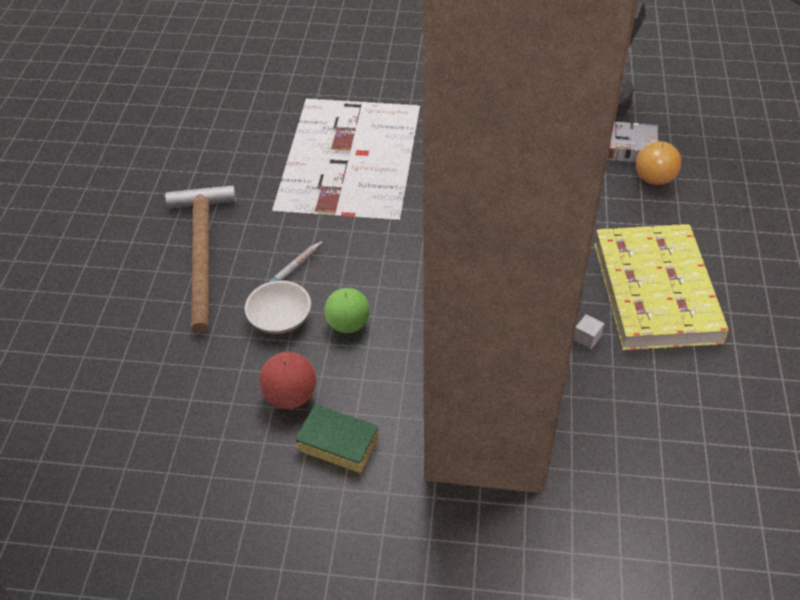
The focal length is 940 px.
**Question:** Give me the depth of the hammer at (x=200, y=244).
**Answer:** The image puts the hammer at (x=200, y=244) at a depth of 1.47 m.

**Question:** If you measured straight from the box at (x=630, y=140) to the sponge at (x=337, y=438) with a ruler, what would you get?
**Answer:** Between the box at (x=630, y=140) and the sponge at (x=337, y=438), the distance is 0.75 m.

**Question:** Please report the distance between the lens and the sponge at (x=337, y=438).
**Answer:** The distance from the camera to the sponge at (x=337, y=438) is 1.23 m.

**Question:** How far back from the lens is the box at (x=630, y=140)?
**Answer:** The box at (x=630, y=140) lies at roughly 1.60 m from the camera.

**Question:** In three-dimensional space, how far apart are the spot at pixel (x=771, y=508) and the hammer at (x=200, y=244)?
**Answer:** The Euclidean distance from the spot at pixel (x=771, y=508) to the hammer at (x=200, y=244) measures 0.90 m.

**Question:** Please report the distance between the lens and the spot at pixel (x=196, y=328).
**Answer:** In this image, the depth of the spot at pixel (x=196, y=328) is roughly 1.37 m.

